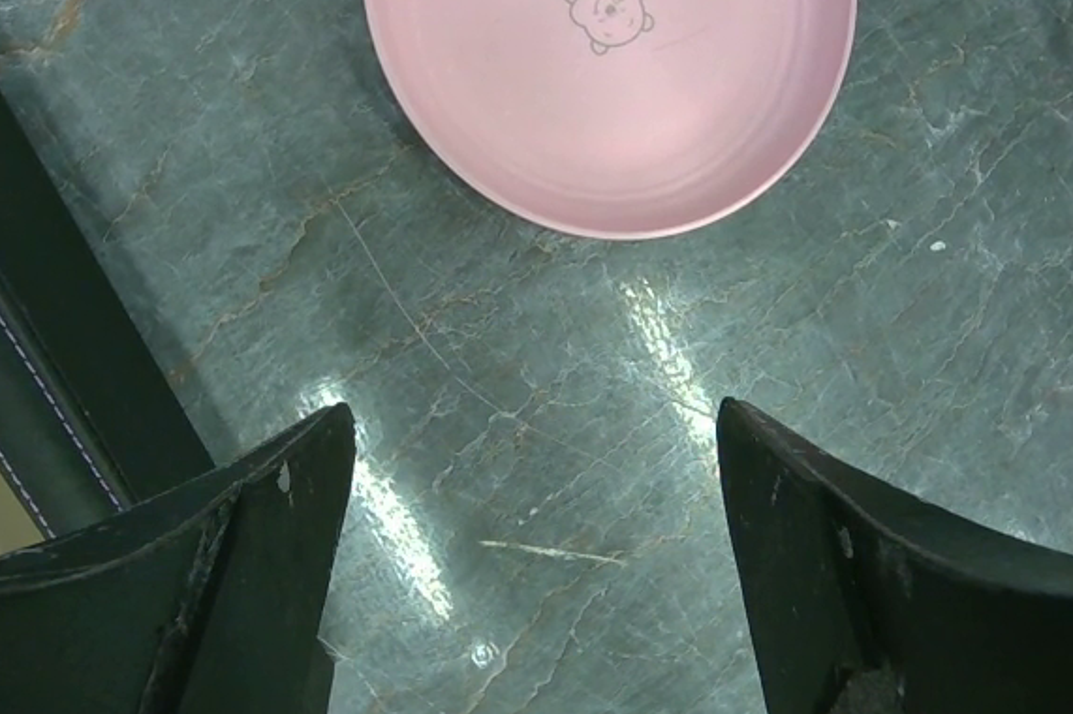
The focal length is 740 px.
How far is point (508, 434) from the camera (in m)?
0.32
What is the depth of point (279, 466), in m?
0.11
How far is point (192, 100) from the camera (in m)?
0.29
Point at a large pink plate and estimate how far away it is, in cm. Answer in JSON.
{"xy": [617, 47], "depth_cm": 31.0}
